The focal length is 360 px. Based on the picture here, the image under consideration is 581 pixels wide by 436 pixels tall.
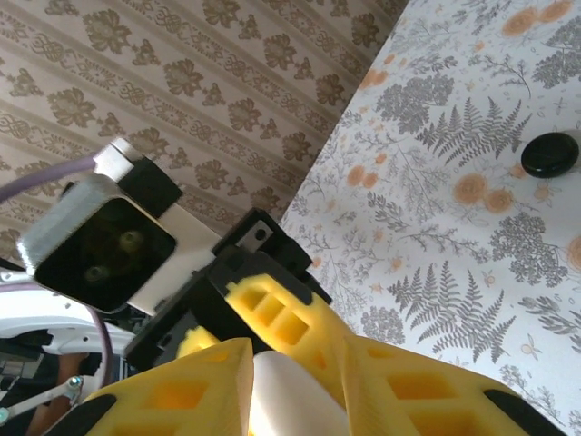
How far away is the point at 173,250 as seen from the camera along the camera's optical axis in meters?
0.149

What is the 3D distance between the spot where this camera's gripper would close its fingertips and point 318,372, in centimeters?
2.7

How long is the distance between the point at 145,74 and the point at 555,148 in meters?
0.621

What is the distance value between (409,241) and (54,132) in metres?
0.611

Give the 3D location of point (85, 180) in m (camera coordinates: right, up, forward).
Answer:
(-0.079, 0.014, 0.134)

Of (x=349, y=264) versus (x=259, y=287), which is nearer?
(x=259, y=287)

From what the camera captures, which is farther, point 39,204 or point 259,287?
point 39,204

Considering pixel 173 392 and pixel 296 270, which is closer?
pixel 173 392

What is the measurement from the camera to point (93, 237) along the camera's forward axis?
126 millimetres

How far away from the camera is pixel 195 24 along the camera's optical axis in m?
0.626

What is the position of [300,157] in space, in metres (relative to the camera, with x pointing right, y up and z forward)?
(0.018, 0.136, 0.808)

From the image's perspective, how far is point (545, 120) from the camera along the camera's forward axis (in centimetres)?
38.7

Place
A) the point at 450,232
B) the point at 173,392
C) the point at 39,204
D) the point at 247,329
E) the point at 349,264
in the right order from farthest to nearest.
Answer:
the point at 39,204 > the point at 349,264 > the point at 450,232 > the point at 247,329 > the point at 173,392

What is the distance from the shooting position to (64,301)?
31.8 cm

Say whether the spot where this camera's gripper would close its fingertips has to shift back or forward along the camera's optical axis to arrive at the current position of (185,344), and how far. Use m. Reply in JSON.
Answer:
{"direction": "forward", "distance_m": 0.048}

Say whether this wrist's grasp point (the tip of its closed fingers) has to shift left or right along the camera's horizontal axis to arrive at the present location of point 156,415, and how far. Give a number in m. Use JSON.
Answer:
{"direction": "left", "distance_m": 0.024}

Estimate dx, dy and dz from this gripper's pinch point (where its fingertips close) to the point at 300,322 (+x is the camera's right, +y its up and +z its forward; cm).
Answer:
(0.2, -0.3, 3.6)

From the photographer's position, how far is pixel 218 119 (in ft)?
2.317

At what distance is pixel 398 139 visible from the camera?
1.850ft

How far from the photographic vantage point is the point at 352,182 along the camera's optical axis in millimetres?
614

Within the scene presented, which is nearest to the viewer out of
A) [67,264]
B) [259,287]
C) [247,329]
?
[67,264]

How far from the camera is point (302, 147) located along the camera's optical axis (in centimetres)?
79.9

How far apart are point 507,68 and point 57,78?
2.229 feet

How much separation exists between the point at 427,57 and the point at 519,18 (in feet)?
0.463

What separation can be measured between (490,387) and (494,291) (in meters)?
0.349

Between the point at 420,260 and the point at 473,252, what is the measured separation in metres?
0.068

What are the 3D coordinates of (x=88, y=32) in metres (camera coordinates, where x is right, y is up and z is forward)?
(-0.334, 0.303, 0.572)
